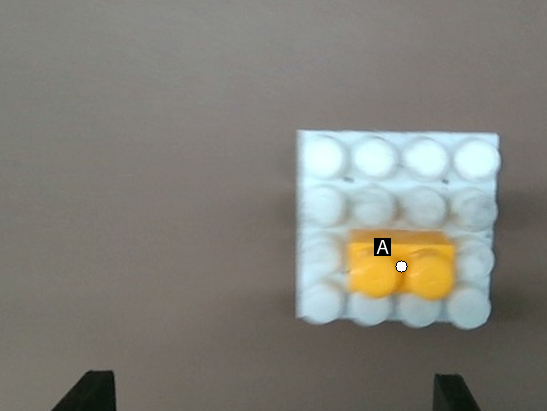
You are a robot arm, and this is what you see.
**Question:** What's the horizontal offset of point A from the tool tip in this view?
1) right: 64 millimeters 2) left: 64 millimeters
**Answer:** 1) right: 64 millimeters

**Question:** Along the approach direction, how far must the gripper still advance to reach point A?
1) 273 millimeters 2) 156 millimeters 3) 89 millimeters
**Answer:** 2) 156 millimeters

